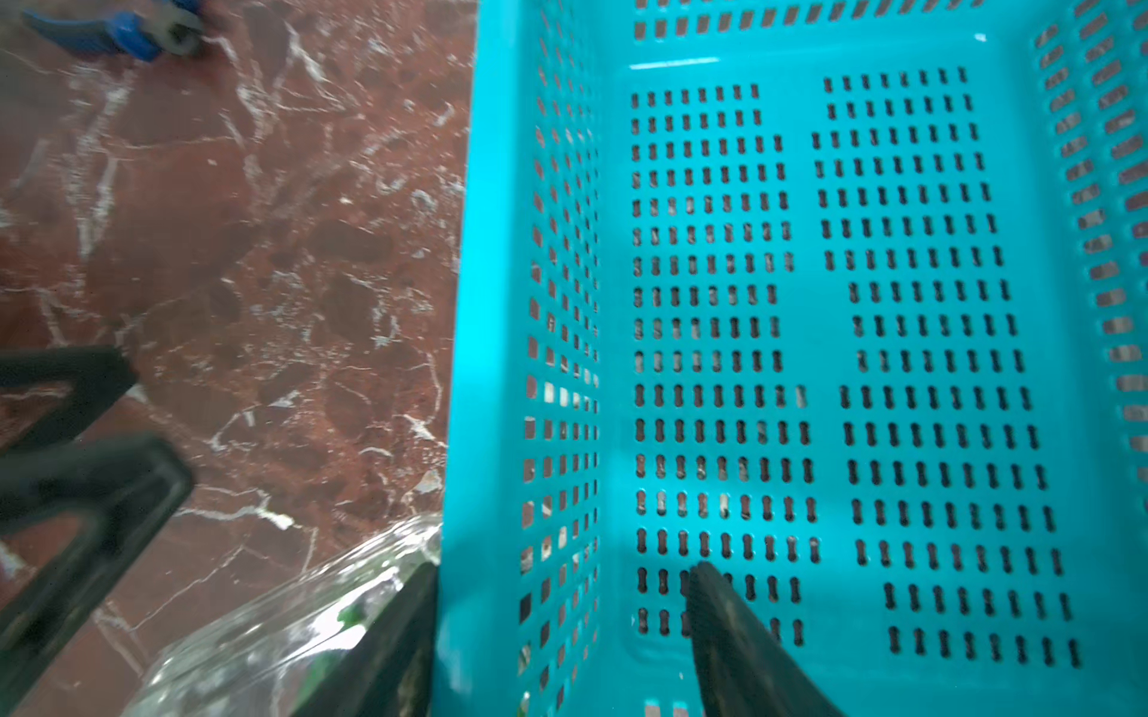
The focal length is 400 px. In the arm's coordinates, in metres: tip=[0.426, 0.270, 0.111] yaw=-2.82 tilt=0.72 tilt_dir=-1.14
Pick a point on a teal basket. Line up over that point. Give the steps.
Teal basket: at (803, 322)
Spot straight below the gripper: (578, 544)
Gap right in the picture ≈ 0.102 m
Gap up in the picture ≈ 0.085 m
Picture right, in the arm's axes = (cos(yaw), sin(yaw)) = (cos(-2.82), sin(-2.82)) = (-0.949, -0.316)
Picture up, in the arm's axes = (-sin(yaw), cos(yaw)) = (0.316, -0.949)
Move = gap right × picture right + gap up × picture up = 0.102 × (-0.949, -0.316) + 0.085 × (0.316, -0.949) = (-0.070, -0.113) m
Target = tip + move = (0.426, 0.270) + (-0.070, -0.113) = (0.356, 0.157) m
Distance to move = √((-0.070)² + (-0.113)²) = 0.133 m
Lined up to begin with (within 0.02 m)? 0.133 ≥ 0.02, so no
